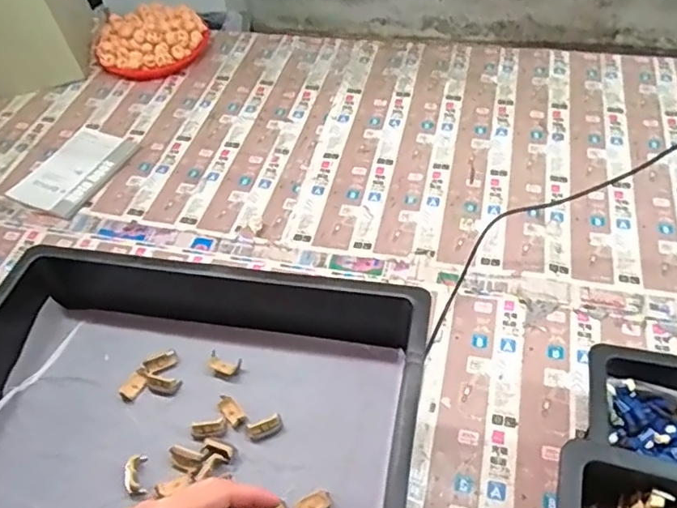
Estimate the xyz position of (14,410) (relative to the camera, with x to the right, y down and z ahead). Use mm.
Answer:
(-348, 168, 617)

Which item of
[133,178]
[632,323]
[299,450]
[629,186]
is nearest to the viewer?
[299,450]

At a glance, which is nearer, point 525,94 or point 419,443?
point 419,443

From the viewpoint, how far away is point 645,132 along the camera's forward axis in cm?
100.5

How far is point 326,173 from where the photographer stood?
1.017m

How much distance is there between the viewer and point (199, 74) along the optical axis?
1.257 metres

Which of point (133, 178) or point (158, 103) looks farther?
point (158, 103)

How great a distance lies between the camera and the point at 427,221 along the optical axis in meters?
0.919

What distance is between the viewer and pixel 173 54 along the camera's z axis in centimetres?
123.8

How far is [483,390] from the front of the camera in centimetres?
71.9

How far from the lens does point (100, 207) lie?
1036mm

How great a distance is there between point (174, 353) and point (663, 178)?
0.817 metres

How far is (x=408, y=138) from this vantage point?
105.0cm

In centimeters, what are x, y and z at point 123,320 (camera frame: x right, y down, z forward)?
(-26.0, 8.1, 69.5)

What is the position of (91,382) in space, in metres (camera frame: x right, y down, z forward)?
(-0.277, 0.145, 0.644)

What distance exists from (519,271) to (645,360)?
9.52 inches

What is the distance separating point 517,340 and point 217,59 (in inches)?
36.06

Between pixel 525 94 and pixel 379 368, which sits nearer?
pixel 379 368

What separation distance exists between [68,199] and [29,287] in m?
0.444

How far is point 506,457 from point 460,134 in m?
0.597

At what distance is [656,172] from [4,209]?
113.1 cm

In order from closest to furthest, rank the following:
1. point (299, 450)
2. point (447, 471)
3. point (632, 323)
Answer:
point (299, 450) → point (447, 471) → point (632, 323)

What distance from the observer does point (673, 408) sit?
64.0cm
